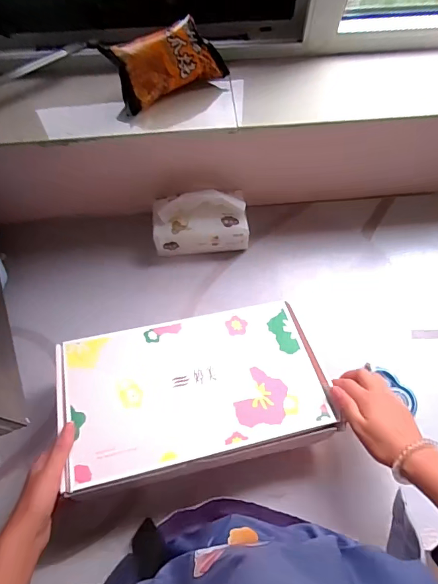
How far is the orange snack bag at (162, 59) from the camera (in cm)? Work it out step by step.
Edge pixels: (121, 94), (219, 53)
Physical size ≈ 14.5 cm
Apparent size = √((219 - 121)² + (94 - 53)²) = 106 px
Focal length ≈ 410 px
Distance from the camera = focal length · physical size / apparent size = 410 · 14.5 / 106 = 56.1 cm
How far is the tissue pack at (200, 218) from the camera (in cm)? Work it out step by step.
Edge pixels: (152, 225), (247, 218)
Physical size ≈ 15.8 cm
Apparent size = √((247 - 152)² + (225 - 218)²) = 95 px
Distance from the camera = focal length · physical size / apparent size = 410 · 15.8 / 95 = 68.2 cm
